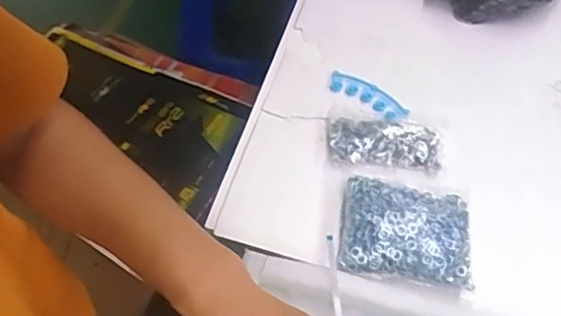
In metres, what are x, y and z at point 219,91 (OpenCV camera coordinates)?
(-0.119, -0.131, 1.141)

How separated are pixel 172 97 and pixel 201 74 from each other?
8.0 cm

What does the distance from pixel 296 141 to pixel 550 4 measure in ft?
1.317

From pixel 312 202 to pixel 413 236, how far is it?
0.413ft

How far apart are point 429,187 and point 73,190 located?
1.119ft

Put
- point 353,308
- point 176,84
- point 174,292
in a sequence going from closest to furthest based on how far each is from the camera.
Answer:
point 174,292 < point 353,308 < point 176,84

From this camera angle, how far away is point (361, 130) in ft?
2.061

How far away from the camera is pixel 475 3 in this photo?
0.748 m

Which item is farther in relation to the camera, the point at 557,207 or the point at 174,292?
the point at 557,207

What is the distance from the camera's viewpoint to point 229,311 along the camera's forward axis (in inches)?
16.37

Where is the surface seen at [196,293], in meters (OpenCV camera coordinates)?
(-0.061, 0.098, 0.423)

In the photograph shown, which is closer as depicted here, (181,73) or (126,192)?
(126,192)

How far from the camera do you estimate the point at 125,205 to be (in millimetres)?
460

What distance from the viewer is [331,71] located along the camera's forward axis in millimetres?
688

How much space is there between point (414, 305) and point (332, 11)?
16.14 inches

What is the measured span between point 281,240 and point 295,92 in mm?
169

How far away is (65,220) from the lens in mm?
474

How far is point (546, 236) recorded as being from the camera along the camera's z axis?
0.600 metres

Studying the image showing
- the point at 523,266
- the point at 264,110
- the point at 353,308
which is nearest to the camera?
the point at 353,308

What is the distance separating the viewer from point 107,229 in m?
0.459

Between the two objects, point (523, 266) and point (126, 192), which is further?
point (523, 266)

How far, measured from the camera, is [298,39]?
2.383 feet

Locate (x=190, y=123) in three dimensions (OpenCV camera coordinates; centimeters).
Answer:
(-17.0, -6.5, 110.0)
